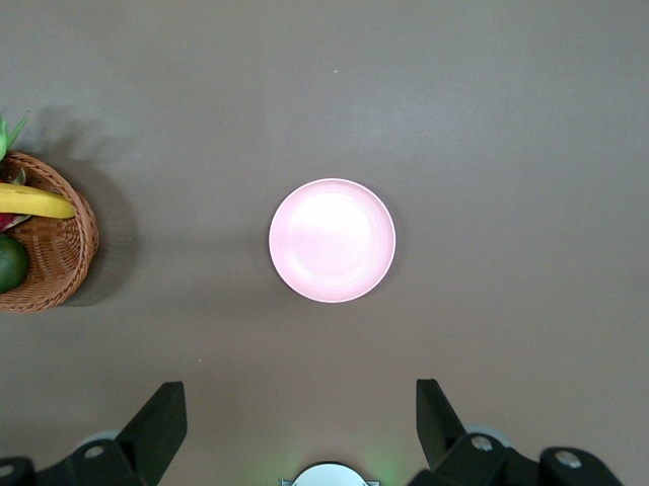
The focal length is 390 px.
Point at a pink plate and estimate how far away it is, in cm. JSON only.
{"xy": [332, 240], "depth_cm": 62.6}
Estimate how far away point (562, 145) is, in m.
0.600
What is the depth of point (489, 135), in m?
0.599
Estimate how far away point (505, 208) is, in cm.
61.9
